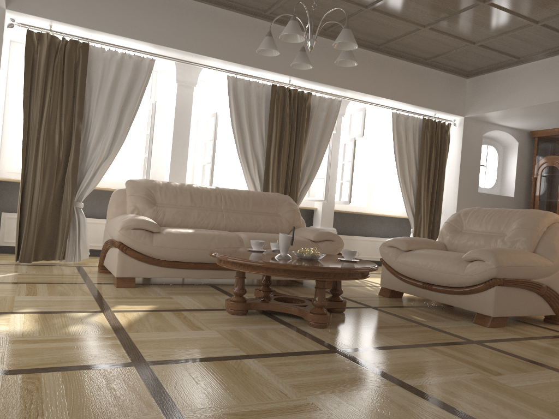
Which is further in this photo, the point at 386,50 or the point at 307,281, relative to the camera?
the point at 386,50

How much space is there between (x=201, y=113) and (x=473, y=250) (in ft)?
12.7

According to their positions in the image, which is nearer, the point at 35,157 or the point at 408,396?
the point at 408,396

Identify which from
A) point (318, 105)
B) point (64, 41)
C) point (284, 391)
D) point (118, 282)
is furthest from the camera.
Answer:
point (318, 105)

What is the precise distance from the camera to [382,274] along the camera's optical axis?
450 cm

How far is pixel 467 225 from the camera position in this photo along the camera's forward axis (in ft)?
14.5

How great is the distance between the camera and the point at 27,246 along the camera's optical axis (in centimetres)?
457

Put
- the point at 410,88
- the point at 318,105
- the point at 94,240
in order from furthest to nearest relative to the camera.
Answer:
the point at 410,88 > the point at 318,105 > the point at 94,240

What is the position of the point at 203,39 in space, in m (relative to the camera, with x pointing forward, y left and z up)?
(5.20, 0.81, 1.83)

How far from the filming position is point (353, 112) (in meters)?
6.82

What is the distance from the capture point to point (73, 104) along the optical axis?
4.79m

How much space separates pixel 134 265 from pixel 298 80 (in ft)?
10.4

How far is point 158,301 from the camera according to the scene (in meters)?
3.34

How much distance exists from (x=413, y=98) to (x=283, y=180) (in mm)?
2233

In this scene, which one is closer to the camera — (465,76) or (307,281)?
(307,281)

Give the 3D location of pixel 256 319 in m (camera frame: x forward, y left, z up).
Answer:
(3.06, 0.15, -0.70)

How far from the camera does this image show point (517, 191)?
7.58m

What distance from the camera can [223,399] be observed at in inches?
68.1

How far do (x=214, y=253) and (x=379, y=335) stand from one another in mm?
1144

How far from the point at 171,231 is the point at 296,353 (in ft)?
6.31

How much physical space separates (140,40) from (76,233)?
205 centimetres

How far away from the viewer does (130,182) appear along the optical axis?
177 inches

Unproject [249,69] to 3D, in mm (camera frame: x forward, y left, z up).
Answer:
(5571, 342, 1611)
